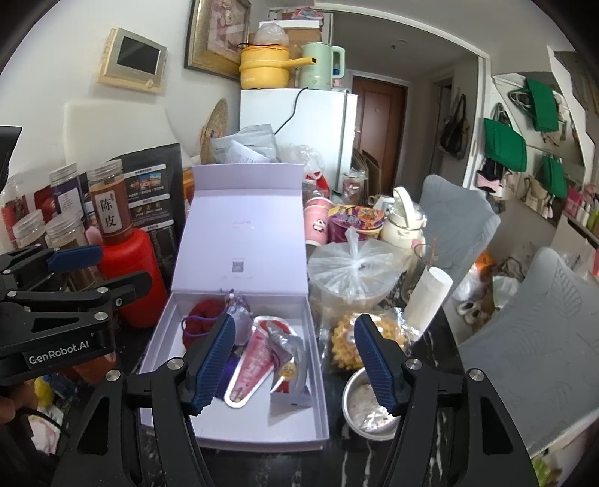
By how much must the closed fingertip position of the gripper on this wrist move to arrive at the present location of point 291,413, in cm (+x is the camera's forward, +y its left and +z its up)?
(11.2, 0.5, -16.0)

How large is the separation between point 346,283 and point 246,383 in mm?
198

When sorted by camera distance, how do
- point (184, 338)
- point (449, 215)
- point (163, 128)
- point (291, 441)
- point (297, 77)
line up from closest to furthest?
point (291, 441), point (184, 338), point (163, 128), point (449, 215), point (297, 77)

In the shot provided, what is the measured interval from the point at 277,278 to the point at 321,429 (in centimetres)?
22.9

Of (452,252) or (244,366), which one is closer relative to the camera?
(244,366)

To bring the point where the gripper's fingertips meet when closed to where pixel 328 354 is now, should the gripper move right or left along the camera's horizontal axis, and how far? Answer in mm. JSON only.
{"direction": "right", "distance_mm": 48}

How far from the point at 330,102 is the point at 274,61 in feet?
0.972

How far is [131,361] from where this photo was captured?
268 millimetres

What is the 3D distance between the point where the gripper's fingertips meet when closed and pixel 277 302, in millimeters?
231

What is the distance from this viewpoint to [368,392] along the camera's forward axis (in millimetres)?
258

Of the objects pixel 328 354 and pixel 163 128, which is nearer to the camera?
pixel 328 354

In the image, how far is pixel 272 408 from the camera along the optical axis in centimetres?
24.6

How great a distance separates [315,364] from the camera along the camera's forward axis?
26.3cm

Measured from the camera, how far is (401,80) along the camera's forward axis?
253.1 cm

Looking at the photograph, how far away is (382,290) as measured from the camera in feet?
1.057

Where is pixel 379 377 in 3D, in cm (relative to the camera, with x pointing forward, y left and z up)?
(8.0, -3.4, -4.9)

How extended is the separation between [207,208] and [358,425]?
1.432 ft

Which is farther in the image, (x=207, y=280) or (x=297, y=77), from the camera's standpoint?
(x=297, y=77)

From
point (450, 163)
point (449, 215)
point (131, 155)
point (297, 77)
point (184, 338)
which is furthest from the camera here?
point (450, 163)

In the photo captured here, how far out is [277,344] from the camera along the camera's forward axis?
0.945 ft

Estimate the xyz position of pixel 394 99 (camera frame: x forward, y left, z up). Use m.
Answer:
(2.813, -1.602, 2.502)

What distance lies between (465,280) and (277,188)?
5.188 feet

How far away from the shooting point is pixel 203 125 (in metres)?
0.732

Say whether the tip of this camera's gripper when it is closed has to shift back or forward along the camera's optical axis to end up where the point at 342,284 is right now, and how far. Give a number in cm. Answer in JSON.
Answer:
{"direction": "forward", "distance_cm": 19.6}

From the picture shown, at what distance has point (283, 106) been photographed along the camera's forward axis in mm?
822

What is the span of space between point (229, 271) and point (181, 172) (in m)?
0.196

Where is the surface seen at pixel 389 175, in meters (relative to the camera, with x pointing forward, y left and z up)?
(3.522, -1.606, 1.373)
